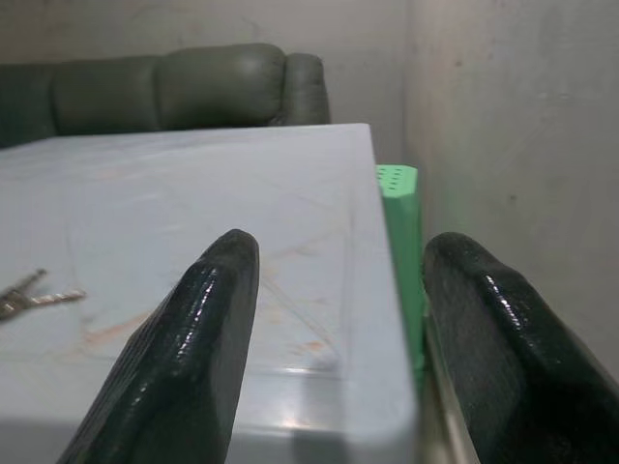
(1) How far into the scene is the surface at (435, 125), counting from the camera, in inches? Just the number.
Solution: 42.8
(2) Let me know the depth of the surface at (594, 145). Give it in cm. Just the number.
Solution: 37.0
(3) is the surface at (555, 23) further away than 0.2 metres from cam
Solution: yes
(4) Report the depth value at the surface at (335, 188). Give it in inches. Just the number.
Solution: 17.3
